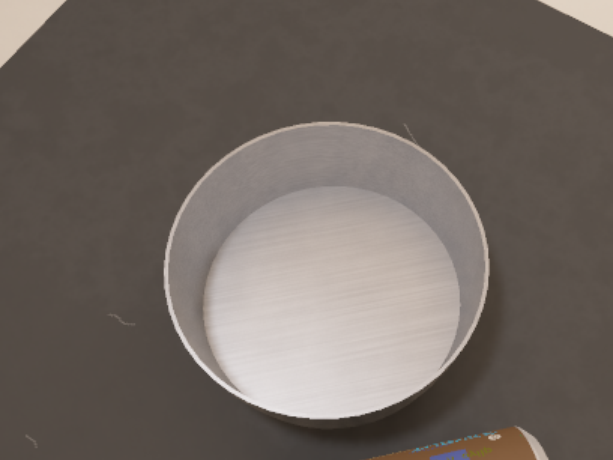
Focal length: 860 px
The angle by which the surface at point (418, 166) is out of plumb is 7 deg.
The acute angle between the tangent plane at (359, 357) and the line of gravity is 90 deg.
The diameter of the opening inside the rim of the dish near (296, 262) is 13 centimeters.
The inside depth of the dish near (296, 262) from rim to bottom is 4 centimeters.
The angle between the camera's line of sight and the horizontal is 63 deg.
